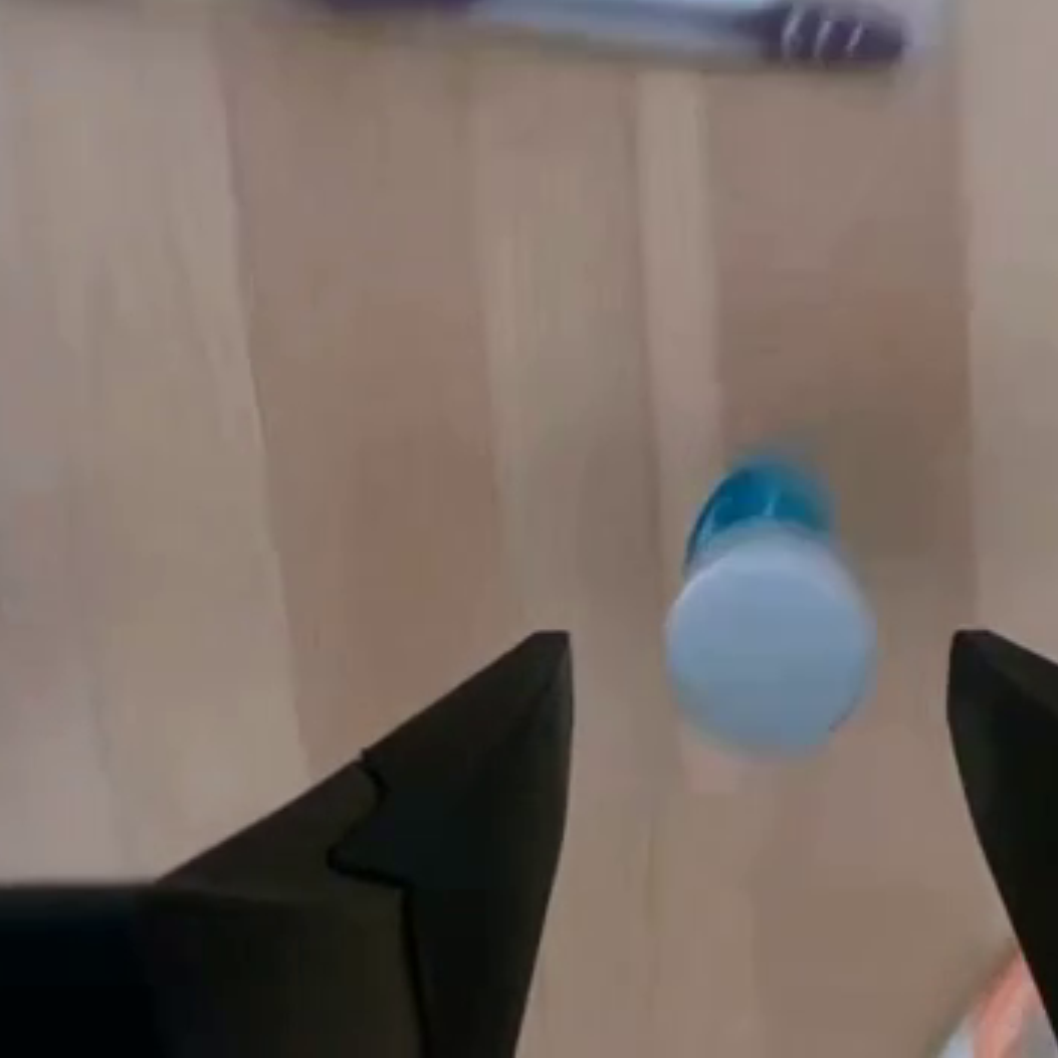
Q1. To put the white cap at (767, 631) dead centre, is aiming the camera a bit more to the left the correct fix?
A1. No.

Q2. To blur out the white cap at (767, 631) for privacy, which half of the image should I blur, left or right?
A2. Right.

